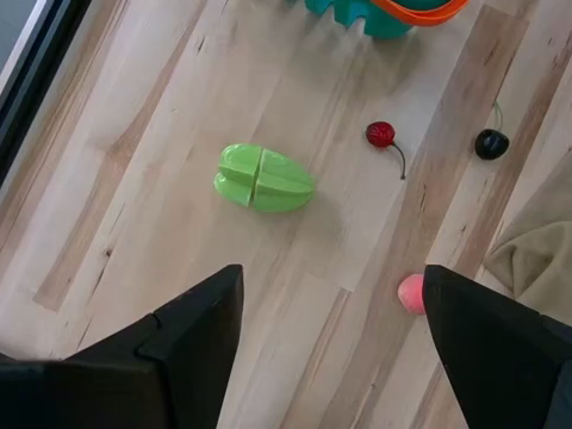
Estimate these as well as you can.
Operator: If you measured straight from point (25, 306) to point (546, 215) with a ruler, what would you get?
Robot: 45.3 centimetres
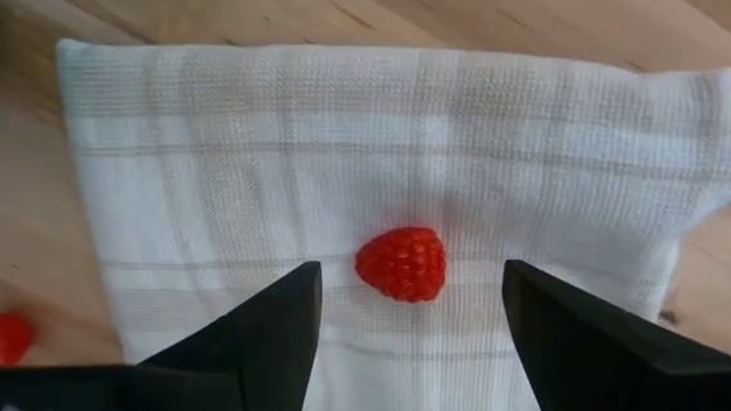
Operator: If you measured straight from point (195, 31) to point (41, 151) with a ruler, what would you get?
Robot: 7.6 centimetres
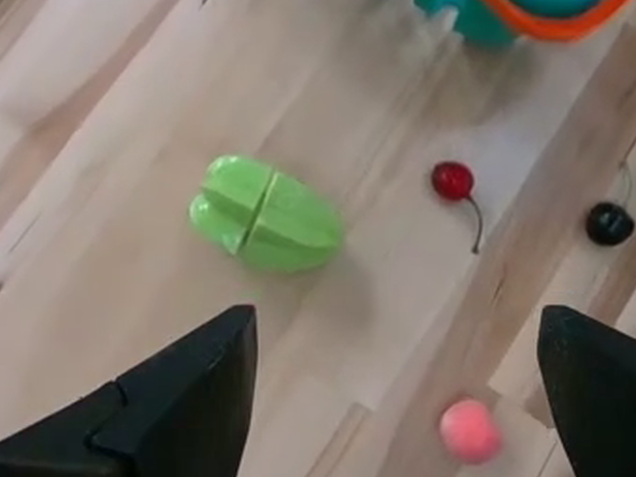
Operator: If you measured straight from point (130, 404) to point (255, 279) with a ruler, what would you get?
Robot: 26.8 centimetres
